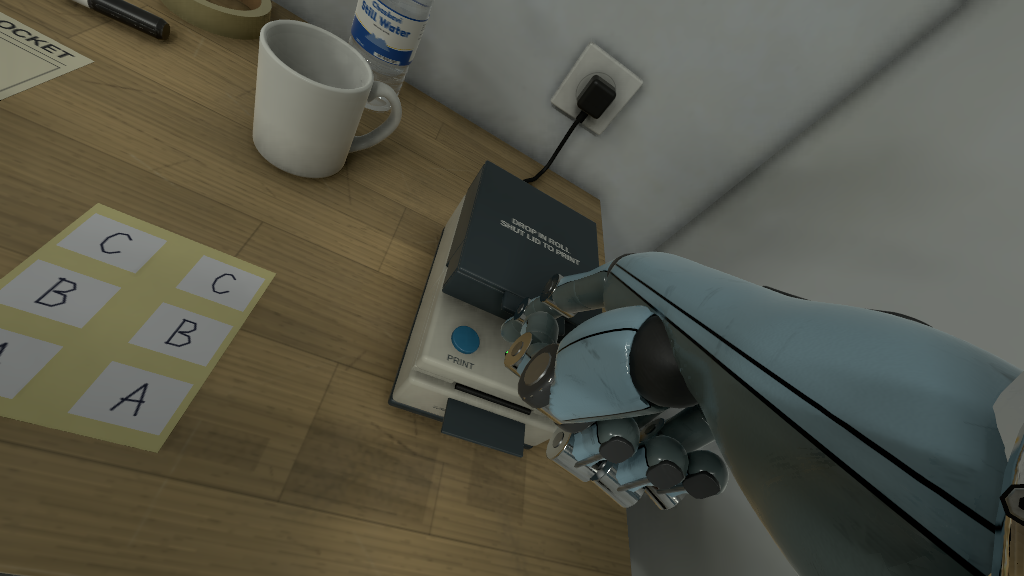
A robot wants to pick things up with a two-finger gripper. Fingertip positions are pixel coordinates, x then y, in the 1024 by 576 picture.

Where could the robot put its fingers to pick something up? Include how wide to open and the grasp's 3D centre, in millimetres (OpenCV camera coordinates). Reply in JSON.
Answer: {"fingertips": [[249, 64], [370, 111]], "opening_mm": 90, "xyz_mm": [-161, -161, 330]}

